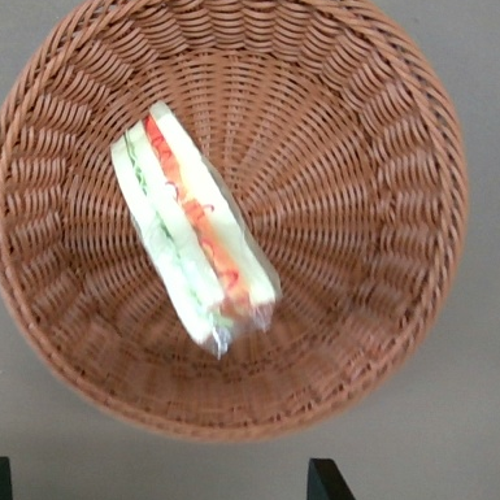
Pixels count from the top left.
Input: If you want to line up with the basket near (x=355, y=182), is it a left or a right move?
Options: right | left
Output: right
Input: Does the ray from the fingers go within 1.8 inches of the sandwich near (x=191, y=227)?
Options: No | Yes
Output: No
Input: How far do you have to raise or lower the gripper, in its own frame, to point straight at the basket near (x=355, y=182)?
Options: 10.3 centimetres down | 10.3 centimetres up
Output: 10.3 centimetres up
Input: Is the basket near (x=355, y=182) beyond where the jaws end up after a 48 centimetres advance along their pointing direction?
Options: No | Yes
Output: No
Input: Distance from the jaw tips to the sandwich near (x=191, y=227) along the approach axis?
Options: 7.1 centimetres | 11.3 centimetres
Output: 11.3 centimetres
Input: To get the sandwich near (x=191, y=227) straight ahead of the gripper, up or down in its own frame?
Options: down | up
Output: up
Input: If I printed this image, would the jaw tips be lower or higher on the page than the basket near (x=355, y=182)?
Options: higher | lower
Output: lower
